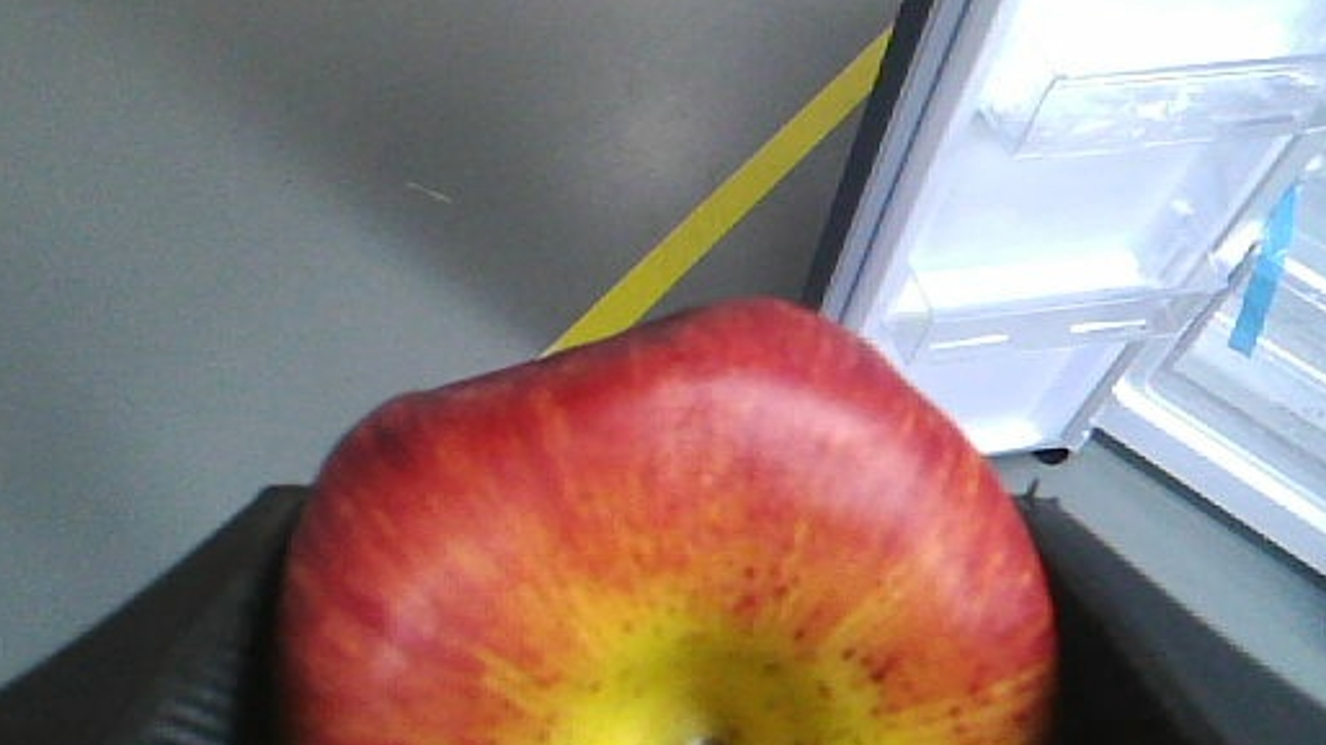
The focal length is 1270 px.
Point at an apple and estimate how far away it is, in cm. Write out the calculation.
Position in the image: (672, 565)
Opposite edges: (282, 612), (1051, 612)
Span in pixels = 1051 - 282 = 769 px
True span ≈ 6.0 cm
Distance = focal length × true span / span in pixels = 1270 × 6.0 / 769 = 9.9 cm
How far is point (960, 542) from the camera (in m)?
0.102
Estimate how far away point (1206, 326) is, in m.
1.377
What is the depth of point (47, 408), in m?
1.422
